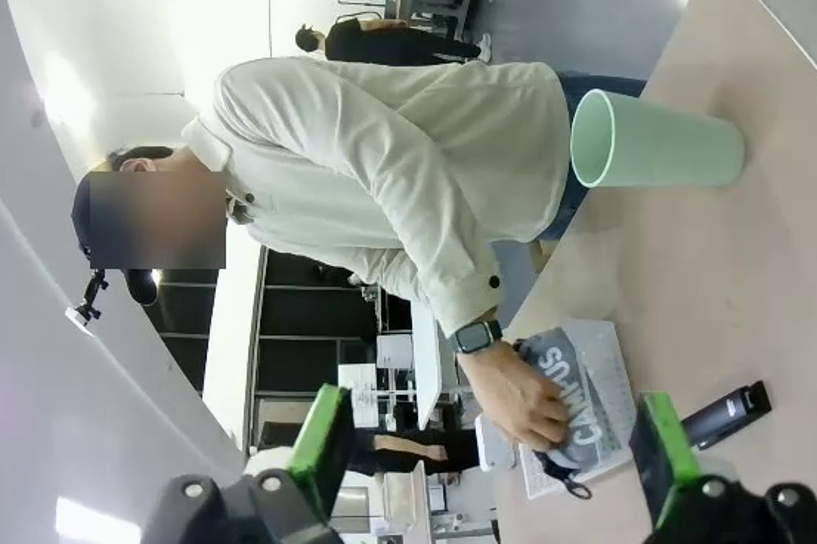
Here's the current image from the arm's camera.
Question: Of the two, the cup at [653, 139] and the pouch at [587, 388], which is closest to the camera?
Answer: the cup

